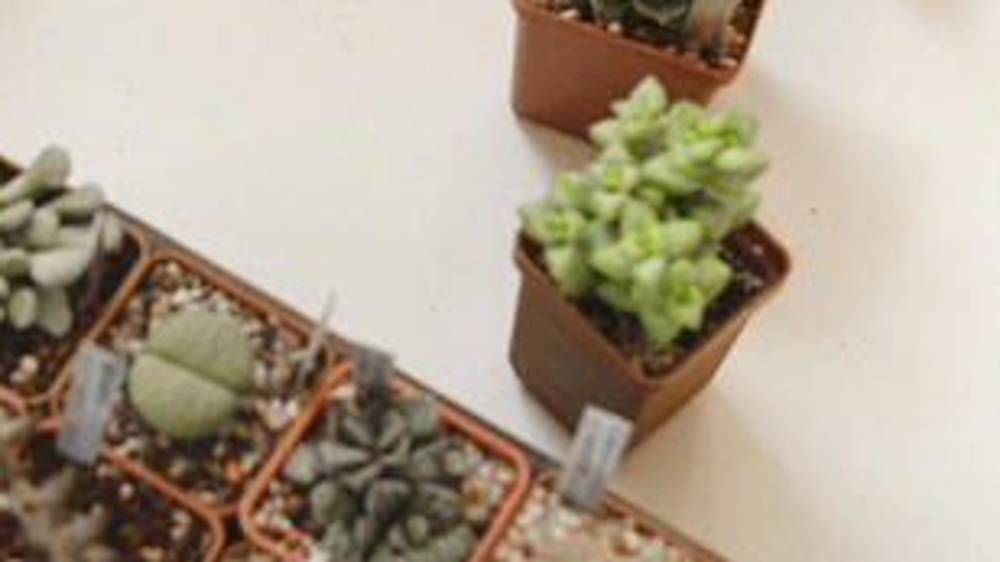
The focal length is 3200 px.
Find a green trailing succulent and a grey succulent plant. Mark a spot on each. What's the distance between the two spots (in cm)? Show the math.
Green trailing succulent: pixel (650, 212), depth ≈ 80.0 cm
Grey succulent plant: pixel (1, 242), depth ≈ 82.6 cm
Difference in the image plane ≈ 16.5 cm
Depth difference = 82.6 − 80.0 = 2.6 cm
Total distance = √(difference in the image plane² + depth difference²) = √(16.5² + 2.6²) = 16.7 cm
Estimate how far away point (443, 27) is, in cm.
93.6
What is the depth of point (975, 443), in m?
0.878
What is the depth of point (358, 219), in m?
0.906
